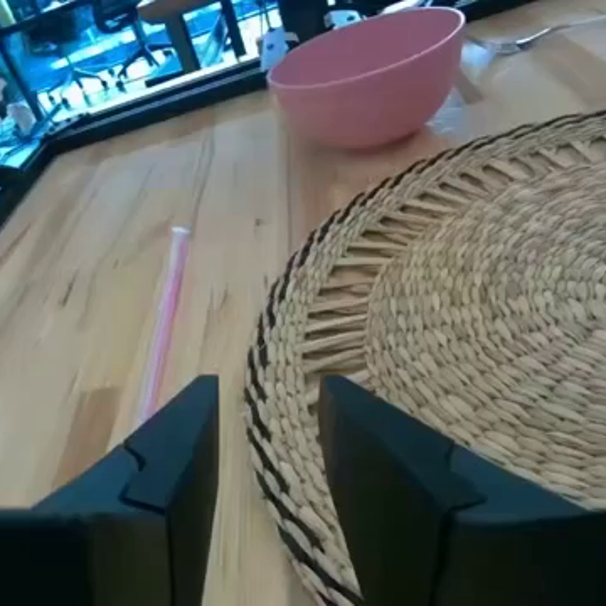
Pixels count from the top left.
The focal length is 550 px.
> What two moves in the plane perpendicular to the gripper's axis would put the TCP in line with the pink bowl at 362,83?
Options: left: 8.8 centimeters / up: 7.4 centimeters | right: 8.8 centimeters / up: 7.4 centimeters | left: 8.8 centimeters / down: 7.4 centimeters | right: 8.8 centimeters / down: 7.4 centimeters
right: 8.8 centimeters / up: 7.4 centimeters
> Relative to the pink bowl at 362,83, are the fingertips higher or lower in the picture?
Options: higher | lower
lower
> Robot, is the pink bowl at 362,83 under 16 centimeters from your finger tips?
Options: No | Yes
No
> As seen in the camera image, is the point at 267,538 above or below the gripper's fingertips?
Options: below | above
below
